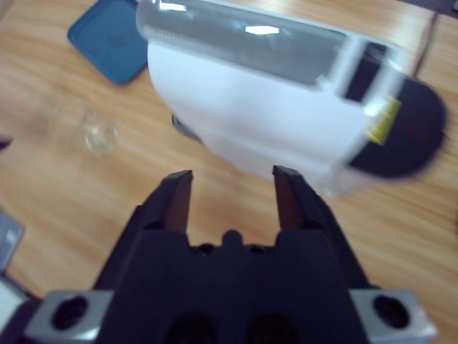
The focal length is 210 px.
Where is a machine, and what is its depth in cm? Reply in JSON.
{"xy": [272, 107], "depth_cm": 16.3}
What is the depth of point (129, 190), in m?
0.39
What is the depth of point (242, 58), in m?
0.16
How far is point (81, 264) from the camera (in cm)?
37.6
